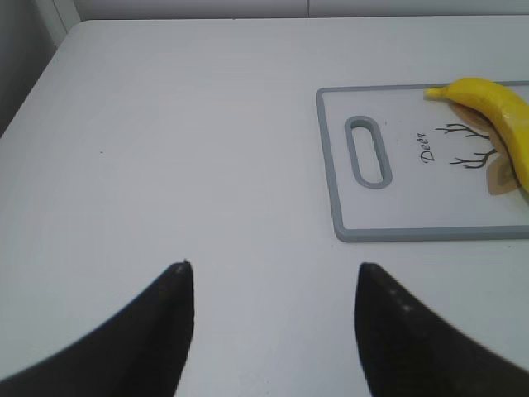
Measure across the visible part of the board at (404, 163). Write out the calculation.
Actual span: about 19.9 cm
Opposite edges: (324, 166), (509, 160)
Apparent span = sqrt((509 - 324)^2 + (166 - 160)^2) = 185 px
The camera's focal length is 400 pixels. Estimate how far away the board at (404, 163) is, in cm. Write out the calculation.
Distance from the camera = focal length * actual span / apparent span = 400 * 19.9 / 185 = 43.0 cm
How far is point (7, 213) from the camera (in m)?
0.415
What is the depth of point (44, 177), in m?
0.449
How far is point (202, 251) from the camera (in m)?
0.384
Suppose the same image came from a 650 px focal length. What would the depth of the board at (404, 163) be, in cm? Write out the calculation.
Distance from the camera = focal length * actual span / apparent span = 650 * 19.9 / 185 = 69.9 cm
